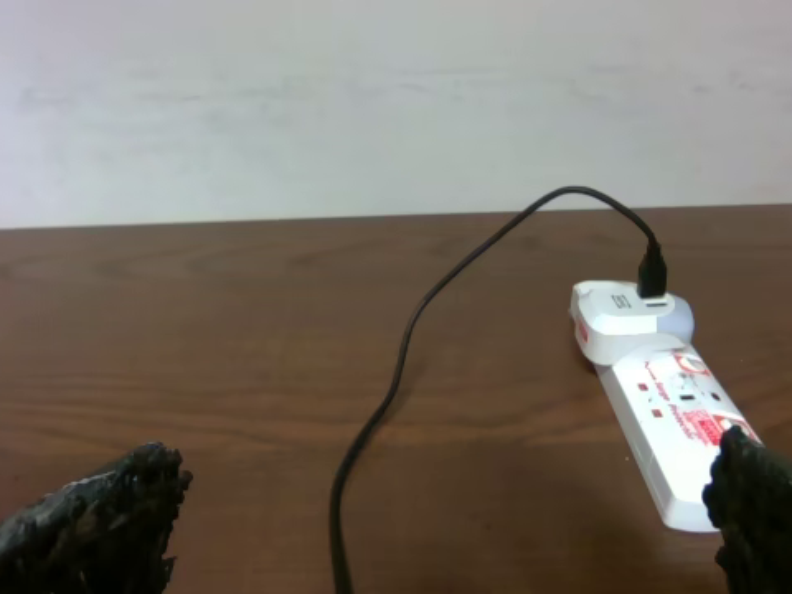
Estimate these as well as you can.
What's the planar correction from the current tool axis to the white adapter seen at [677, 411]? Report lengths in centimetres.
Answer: right 13.8 and down 11.5
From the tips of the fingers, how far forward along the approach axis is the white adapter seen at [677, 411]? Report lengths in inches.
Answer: 7.0
